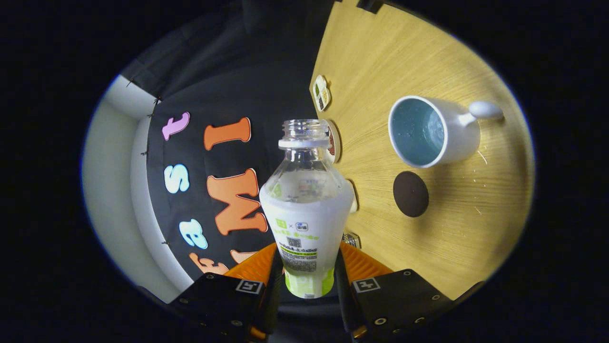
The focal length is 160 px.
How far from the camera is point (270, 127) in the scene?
0.785 metres

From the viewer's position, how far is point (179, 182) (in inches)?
28.36

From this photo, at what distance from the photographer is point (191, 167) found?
732 millimetres

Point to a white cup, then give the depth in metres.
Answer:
(428, 131), 0.158 metres

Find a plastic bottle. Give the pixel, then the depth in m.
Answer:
[306, 210], 0.077 m

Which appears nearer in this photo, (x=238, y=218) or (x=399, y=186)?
(x=399, y=186)

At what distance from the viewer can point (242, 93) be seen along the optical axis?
30.53 inches

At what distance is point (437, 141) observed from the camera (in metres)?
0.149

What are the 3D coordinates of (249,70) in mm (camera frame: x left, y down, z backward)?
(419, -866, -779)

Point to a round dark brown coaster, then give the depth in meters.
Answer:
[410, 194], 0.262 meters

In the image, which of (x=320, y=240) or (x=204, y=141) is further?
(x=204, y=141)

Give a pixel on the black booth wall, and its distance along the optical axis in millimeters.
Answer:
(228, 86), 767 millimeters

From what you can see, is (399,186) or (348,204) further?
(399,186)

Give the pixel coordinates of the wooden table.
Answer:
(476, 214)

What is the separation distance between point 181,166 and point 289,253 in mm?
1006

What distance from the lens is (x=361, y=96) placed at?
1.140 feet

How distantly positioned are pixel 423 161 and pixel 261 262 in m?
0.194

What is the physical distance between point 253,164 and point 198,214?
0.486 m

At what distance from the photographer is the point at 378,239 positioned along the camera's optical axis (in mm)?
415

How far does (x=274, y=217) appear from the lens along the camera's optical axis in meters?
0.085

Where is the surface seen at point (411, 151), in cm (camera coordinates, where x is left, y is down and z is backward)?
(-12.3, -3.6, -15.6)

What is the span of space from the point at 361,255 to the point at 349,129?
45.4 centimetres
